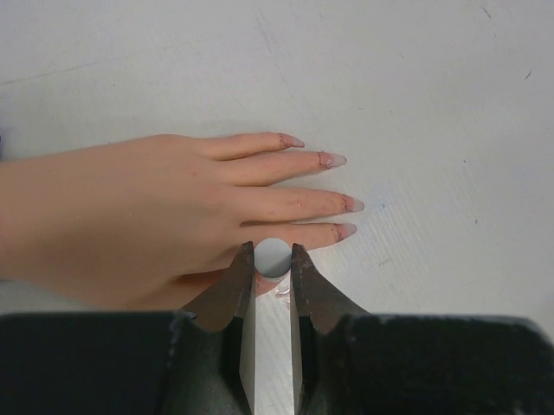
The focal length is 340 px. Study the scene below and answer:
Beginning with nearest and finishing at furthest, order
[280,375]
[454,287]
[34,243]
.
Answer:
[34,243] < [280,375] < [454,287]

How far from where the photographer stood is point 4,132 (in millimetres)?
168

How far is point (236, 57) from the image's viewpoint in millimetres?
216

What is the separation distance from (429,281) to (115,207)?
190mm

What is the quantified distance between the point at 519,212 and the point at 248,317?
259mm

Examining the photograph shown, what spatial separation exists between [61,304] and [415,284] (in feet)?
0.65

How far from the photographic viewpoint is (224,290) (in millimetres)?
94

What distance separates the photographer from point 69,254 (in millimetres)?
133

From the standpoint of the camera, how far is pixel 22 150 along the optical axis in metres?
0.17

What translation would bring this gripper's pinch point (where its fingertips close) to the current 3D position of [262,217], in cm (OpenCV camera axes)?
(-0.7, -1.5, 2.1)

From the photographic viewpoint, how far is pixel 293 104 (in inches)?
8.68

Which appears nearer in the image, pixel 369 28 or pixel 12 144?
pixel 12 144

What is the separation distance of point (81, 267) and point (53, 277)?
0.01 metres

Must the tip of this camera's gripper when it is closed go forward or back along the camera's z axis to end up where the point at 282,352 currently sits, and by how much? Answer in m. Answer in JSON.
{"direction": "forward", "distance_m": 0.034}

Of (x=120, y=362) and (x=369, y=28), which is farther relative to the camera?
(x=369, y=28)

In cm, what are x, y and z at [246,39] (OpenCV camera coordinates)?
(-2.2, -11.4, 22.1)

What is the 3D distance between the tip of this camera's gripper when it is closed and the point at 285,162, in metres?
0.06

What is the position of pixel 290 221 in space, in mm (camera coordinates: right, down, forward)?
(6, 5, 183)

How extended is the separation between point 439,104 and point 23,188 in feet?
0.87

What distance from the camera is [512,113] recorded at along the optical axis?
0.28m

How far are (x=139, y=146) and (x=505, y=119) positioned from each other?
11.03 inches

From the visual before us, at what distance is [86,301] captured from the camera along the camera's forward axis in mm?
144

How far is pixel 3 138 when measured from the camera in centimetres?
16.7

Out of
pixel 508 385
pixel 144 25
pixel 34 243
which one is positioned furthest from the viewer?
pixel 144 25

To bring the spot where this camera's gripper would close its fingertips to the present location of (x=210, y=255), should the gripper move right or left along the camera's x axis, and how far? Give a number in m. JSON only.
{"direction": "left", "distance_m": 0.030}

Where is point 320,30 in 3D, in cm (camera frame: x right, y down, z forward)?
(2.9, -13.0, 24.0)

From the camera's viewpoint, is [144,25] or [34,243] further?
[144,25]
